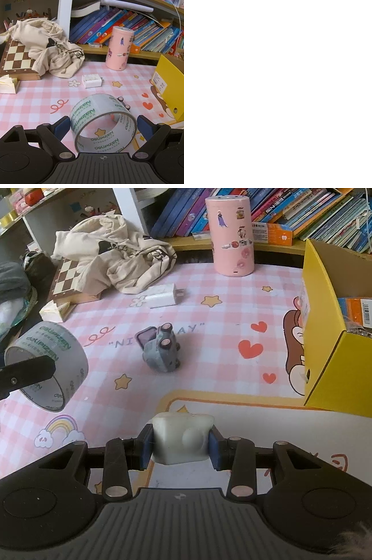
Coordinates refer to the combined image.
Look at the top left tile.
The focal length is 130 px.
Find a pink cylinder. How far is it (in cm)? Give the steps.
Position in the image: (119, 48)
Edge pixels: (108, 46), (130, 51)
Span in the image = √((130 − 108)² + (51 − 46)²) = 23 px
Physical span ≈ 8.4 cm
Depth = focal length × physical span / span in the image = 130 × 8.4 / 23 = 47.5 cm
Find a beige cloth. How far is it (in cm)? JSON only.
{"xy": [48, 49], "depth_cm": 35.7}
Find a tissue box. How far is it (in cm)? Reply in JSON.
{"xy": [6, 85], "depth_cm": 29.0}
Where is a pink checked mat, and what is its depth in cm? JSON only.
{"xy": [34, 101], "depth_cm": 30.8}
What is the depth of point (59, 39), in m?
0.40
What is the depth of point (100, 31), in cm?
55.6
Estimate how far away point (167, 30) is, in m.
0.62
